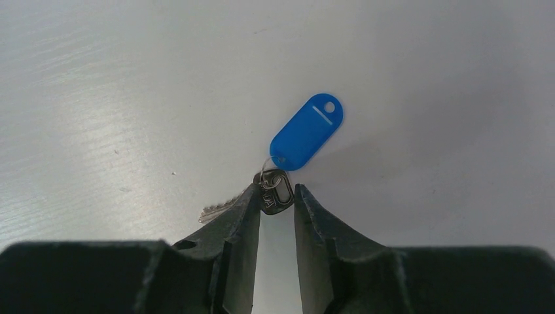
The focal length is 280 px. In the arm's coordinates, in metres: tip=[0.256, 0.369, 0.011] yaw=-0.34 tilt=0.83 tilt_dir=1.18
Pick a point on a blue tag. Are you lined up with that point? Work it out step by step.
Blue tag: at (315, 122)
Spot straight below the gripper: (275, 187)
Offset right in the picture: about 0.021 m
Offset up in the picture: about 0.035 m
Picture right, in the arm's axes = (cos(yaw), sin(yaw)) = (cos(-0.34), sin(-0.34)) = (0.943, -0.333)
Picture up, in the arm's axes = (-sin(yaw), cos(yaw)) = (0.333, 0.943)
Move = offset right * picture right + offset up * picture up = 0.021 * (0.943, -0.333) + 0.035 * (0.333, 0.943) = (0.031, 0.026) m
New position = tip + move = (0.256, 0.369) + (0.031, 0.026) = (0.287, 0.395) m
Length of the move = sqrt(0.031^2 + 0.026^2) = 0.040 m
Lined up (within 0.02 m)? 0.040 >= 0.02, so no
